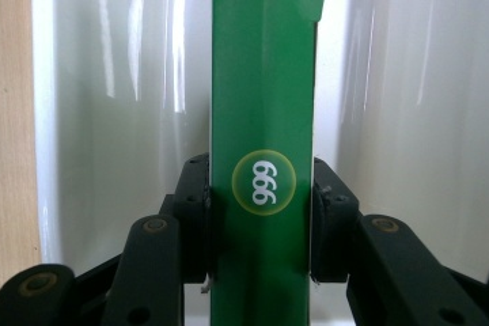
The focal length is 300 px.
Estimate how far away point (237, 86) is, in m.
0.081
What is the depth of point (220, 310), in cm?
8.5
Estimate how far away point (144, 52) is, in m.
0.213
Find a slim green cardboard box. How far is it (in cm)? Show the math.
Position in the image: (264, 29)
Edge pixels: (211, 161), (311, 163)
Size in pixels = √((311 - 211)² + (163 - 161)²) = 100 px
Actual size ≈ 2.8 cm
Depth = focal length · actual size / size in pixels = 300 · 2.8 / 100 = 8.4 cm
